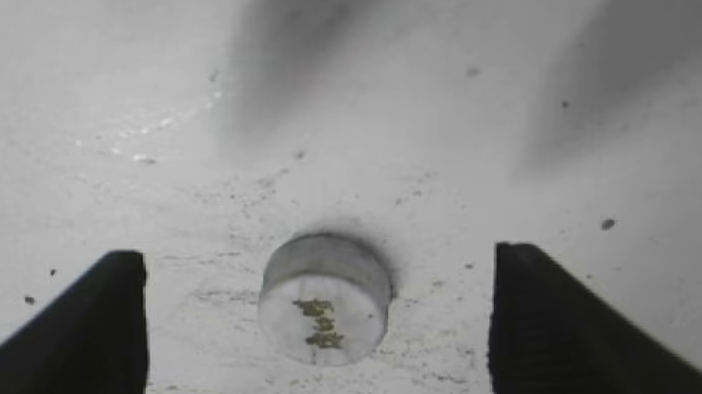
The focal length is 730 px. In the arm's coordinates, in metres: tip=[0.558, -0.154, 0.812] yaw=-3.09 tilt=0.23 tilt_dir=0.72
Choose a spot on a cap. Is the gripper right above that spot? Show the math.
Cap: at (324, 295)
Spot straight below the gripper: (349, 178)
Offset right in the image: about -0.003 m
Offset up in the image: about -0.023 m
Image right, in the arm's axes = (cos(yaw), sin(yaw)) = (cos(-3.09), sin(-3.09)) = (-0.999, -0.052)
Image up, in the arm's axes = (-sin(yaw), cos(yaw)) = (0.052, -0.999)
Move = offset right * image right + offset up * image up = -0.003 * (-0.999, -0.052) + (-0.023) * (0.052, -0.999) = (0.002, 0.023) m
Goal = tip + move = (0.558, -0.154) + (0.002, 0.023) = (0.560, -0.131) m
Length of the move = sqrt(0.002^2 + 0.023^2) = 0.023 m
Lined up (within 0.02 m)? 0.023 >= 0.02, so no
